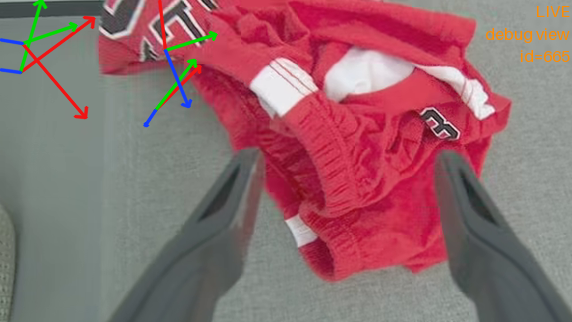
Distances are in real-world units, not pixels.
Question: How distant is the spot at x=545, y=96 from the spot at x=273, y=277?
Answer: roughly 0.238 m

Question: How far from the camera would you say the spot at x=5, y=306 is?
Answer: I'd say 0.515 m.

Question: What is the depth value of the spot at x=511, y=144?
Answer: Its depth is about 0.287 m.

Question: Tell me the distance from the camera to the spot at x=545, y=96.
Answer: The camera is 0.301 m from the spot at x=545, y=96.

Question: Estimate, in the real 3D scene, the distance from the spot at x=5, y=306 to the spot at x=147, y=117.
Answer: Somewhere around 0.365 m.

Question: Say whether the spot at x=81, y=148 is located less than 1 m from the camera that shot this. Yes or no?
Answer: yes

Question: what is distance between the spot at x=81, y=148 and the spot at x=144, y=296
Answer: Roughly 0.635 m in a straight line.

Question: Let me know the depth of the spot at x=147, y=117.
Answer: Roughly 0.283 m.

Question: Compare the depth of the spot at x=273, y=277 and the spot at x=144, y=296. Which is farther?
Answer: The spot at x=273, y=277.

